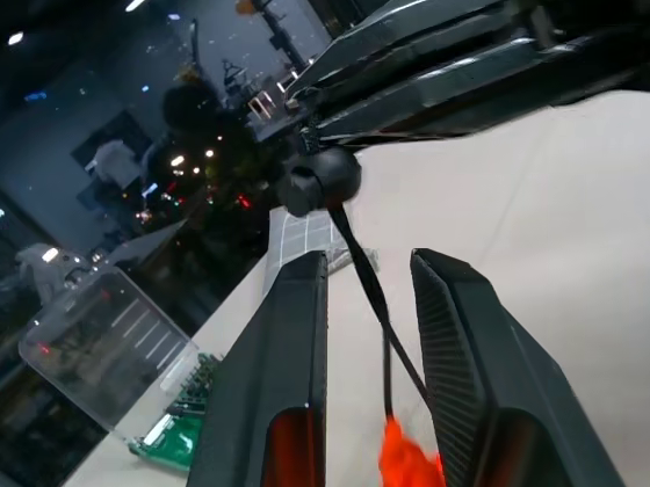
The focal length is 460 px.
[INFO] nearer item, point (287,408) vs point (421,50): point (287,408)
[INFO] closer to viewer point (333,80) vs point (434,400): point (434,400)
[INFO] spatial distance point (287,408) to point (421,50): 7.1 centimetres
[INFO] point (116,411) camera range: 41.3 centimetres
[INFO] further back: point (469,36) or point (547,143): point (547,143)
